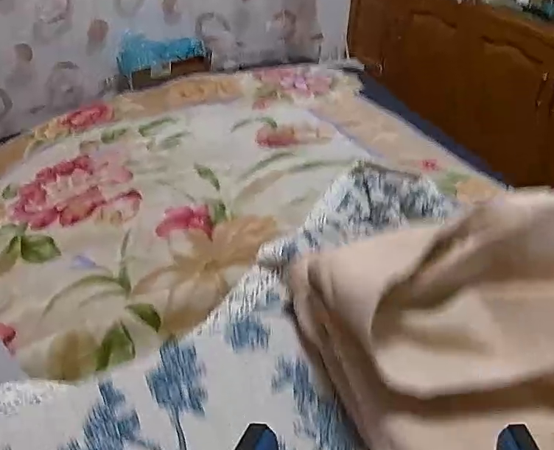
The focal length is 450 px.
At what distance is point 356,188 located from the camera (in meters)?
0.732

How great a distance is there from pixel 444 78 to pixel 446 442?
165.3 centimetres

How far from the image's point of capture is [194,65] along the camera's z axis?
1592 mm

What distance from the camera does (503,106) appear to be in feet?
4.400

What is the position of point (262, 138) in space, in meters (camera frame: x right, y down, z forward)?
(-0.035, -0.181, 0.944)

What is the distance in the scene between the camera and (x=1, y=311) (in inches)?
22.14

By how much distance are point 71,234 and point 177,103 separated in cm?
52.2

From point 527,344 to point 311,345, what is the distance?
0.088 m

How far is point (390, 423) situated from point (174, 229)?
0.589m

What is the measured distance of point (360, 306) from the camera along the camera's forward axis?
0.148 metres

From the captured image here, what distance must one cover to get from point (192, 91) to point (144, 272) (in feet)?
2.218

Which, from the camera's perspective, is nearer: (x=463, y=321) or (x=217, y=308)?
(x=463, y=321)

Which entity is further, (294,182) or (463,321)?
(294,182)

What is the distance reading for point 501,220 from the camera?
154 millimetres

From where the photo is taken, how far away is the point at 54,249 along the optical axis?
2.194 ft

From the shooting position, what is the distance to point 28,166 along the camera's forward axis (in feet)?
3.038

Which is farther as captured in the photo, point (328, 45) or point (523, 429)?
point (328, 45)

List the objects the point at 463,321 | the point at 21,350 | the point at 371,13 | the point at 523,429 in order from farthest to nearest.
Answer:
the point at 371,13, the point at 21,350, the point at 463,321, the point at 523,429

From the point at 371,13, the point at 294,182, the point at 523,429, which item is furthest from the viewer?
the point at 371,13

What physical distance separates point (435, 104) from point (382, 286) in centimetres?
166.4

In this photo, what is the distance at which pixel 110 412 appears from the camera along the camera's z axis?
164mm

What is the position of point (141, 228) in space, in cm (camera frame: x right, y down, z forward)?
(-21.1, -0.2, 69.4)

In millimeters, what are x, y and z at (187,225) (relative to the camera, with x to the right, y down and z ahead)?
(-137, -4, 695)
